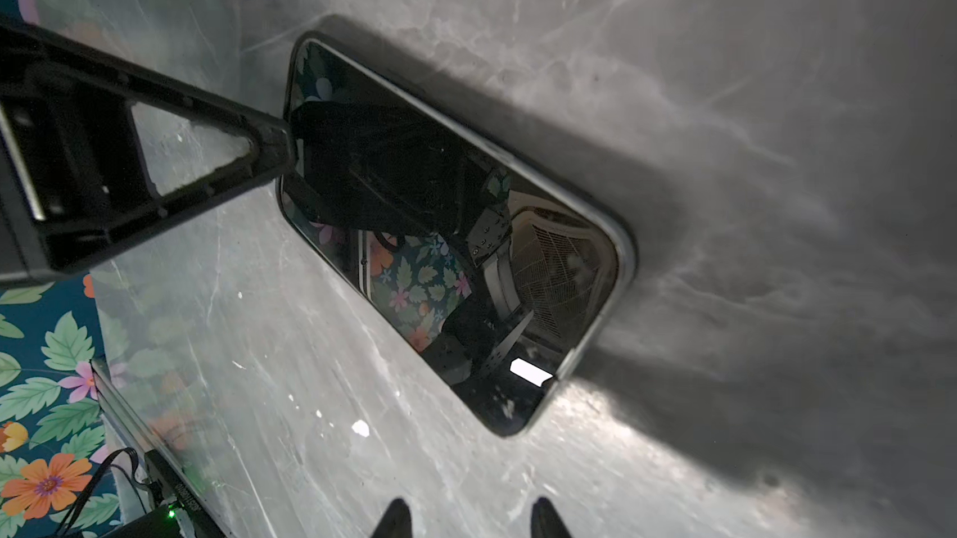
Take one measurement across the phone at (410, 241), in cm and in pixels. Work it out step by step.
Real size ~ 7.0 cm
Opposite edges: (371, 302), (481, 135)
Apparent size = sqrt((481 - 371)**2 + (302 - 135)**2) = 200 px
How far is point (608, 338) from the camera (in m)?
0.112
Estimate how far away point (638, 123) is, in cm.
9.7
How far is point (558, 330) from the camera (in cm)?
10.6
